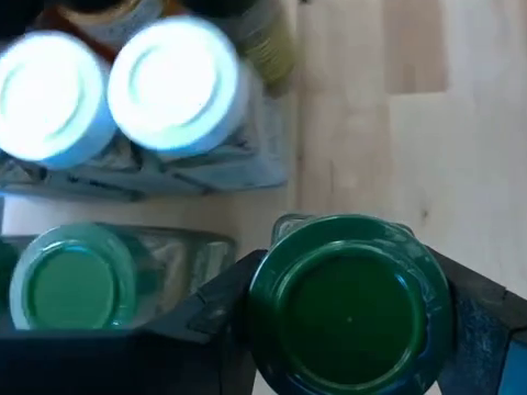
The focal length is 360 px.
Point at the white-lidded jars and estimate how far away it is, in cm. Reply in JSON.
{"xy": [176, 83], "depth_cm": 11.3}
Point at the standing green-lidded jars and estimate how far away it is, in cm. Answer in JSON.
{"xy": [68, 290], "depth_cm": 10.3}
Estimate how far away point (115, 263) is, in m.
0.106
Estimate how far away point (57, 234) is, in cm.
10.6
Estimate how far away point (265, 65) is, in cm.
18.0
